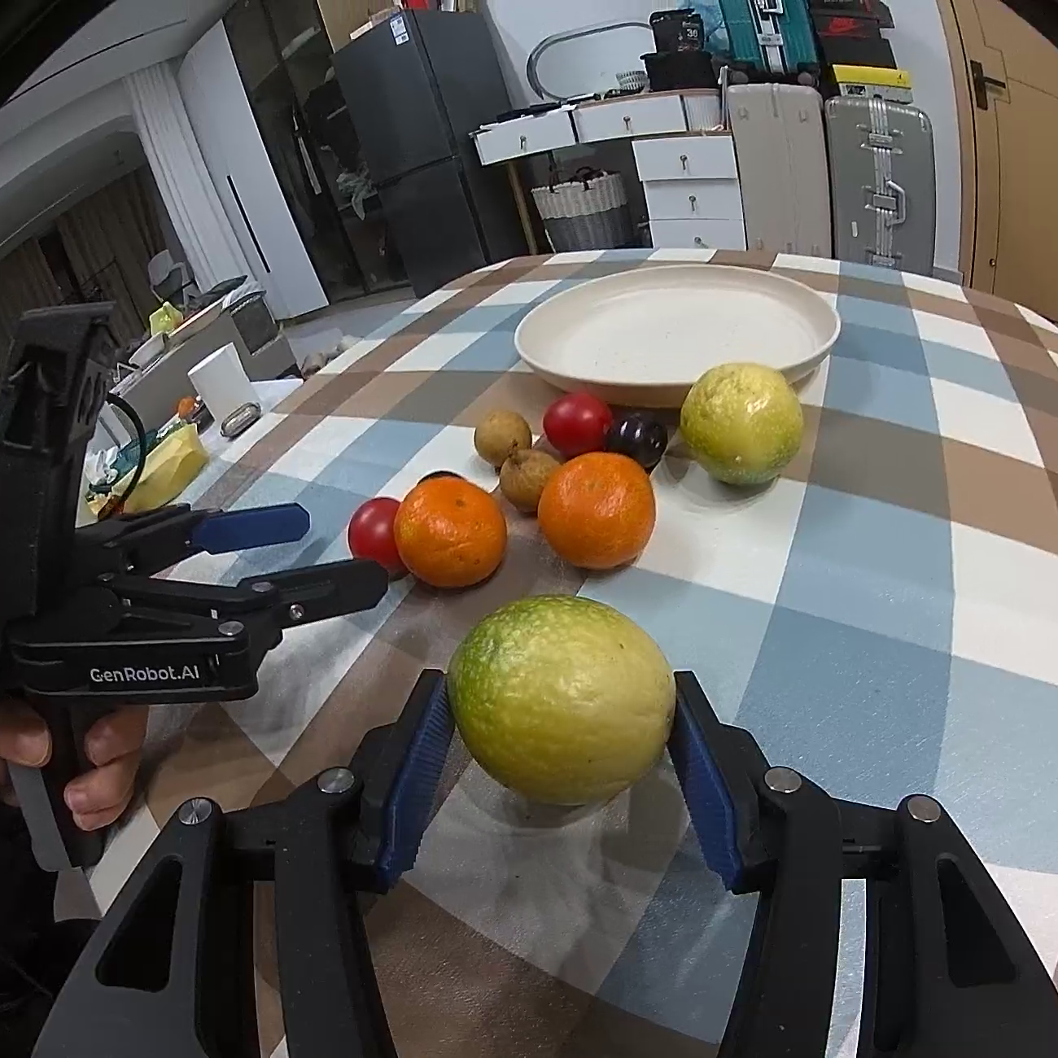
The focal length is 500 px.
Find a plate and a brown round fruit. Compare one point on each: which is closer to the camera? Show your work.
Plate: pixel (636, 336), depth ≈ 33.1 cm
Brown round fruit: pixel (522, 479), depth ≈ 21.3 cm
Depths: 21.3 < 33.1
Closer to the camera: brown round fruit
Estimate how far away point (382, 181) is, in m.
1.811
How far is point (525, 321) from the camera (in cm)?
31.9
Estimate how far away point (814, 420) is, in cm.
23.4
